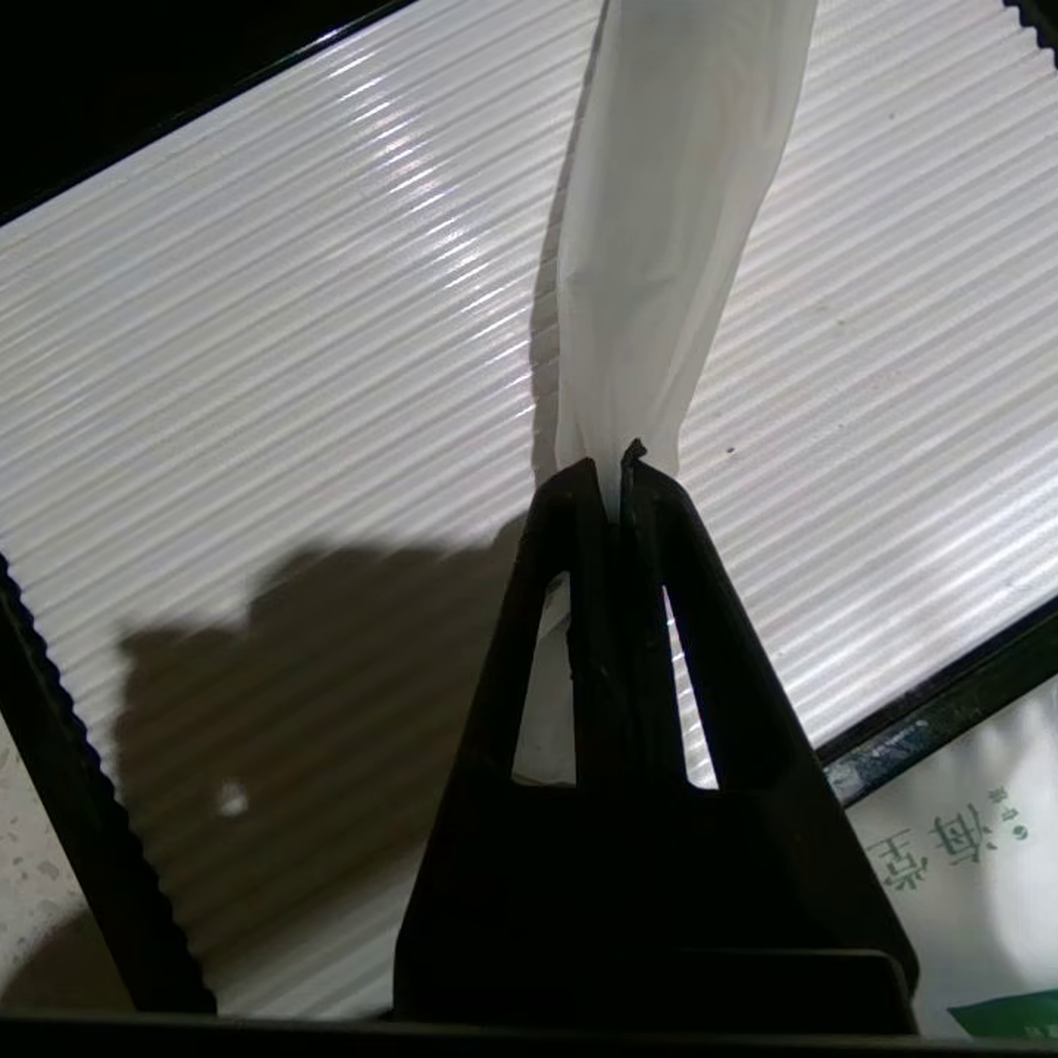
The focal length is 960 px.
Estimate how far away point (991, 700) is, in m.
0.14
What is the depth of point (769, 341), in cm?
16.5
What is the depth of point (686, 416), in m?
0.16
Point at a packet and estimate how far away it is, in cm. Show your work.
Location: (669, 222)
Endpoints: (562, 224), (736, 264)
Apparent size = sqrt((736 - 562)**2 + (264 - 224)**2) = 179 px
Real size ~ 3.1 cm
Depth = focal length * real size / apparent size = 960 * 3.1 / 179 = 16.6 cm
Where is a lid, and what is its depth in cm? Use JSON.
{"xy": [249, 440], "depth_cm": 16.7}
